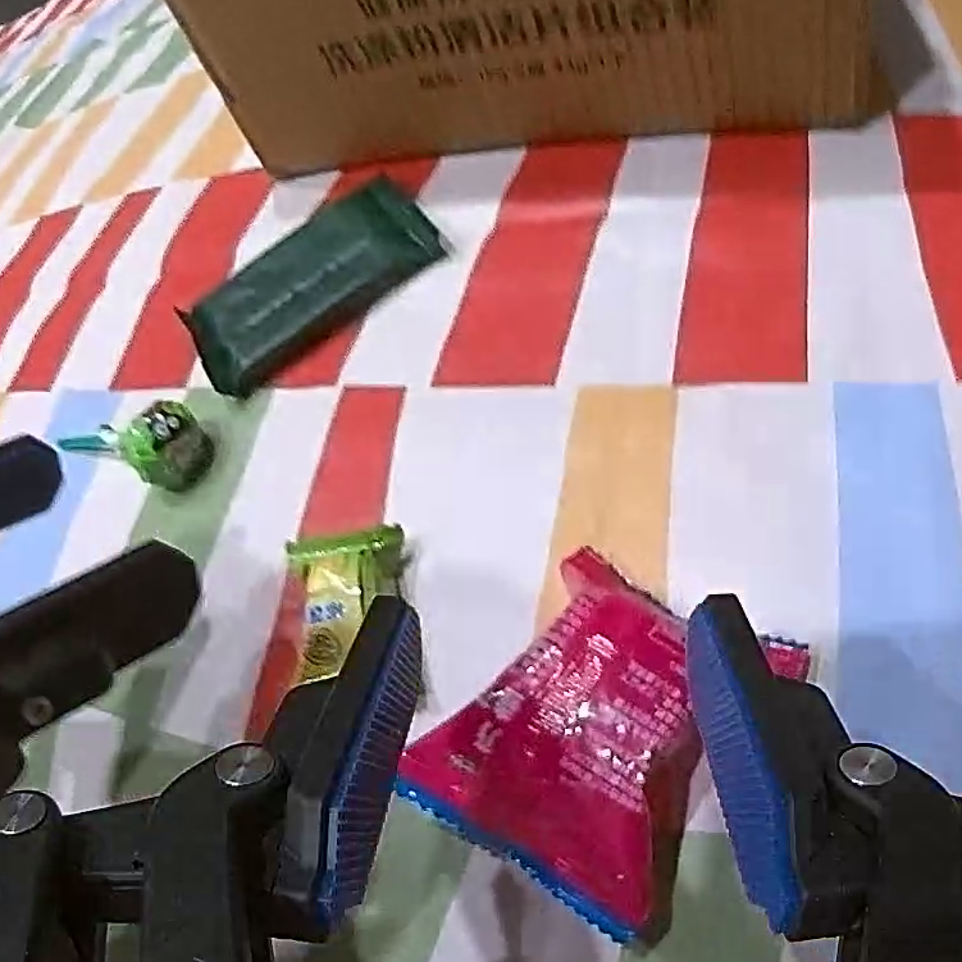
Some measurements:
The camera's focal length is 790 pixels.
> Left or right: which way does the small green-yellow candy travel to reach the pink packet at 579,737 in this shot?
Right.
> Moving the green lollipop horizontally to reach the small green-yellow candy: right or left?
Right.
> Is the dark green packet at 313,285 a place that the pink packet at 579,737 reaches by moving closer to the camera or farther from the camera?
Farther.
